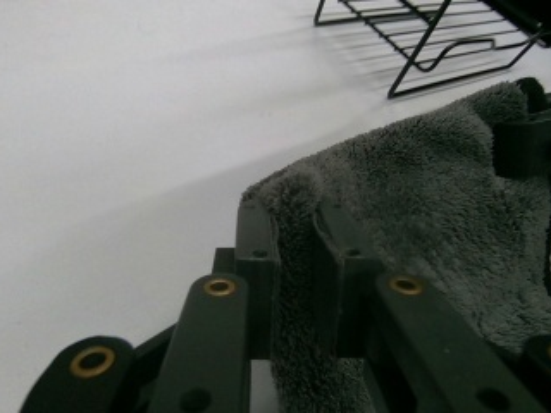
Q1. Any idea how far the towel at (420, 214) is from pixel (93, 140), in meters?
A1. Roughly 0.174 meters

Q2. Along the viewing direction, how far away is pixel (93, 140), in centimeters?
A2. Roughly 20.5 centimeters

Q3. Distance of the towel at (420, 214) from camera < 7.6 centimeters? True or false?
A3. False

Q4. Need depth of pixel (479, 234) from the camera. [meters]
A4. Roughly 0.157 meters

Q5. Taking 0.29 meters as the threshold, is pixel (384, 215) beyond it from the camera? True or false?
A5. False

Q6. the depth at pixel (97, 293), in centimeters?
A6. Roughly 15.8 centimeters

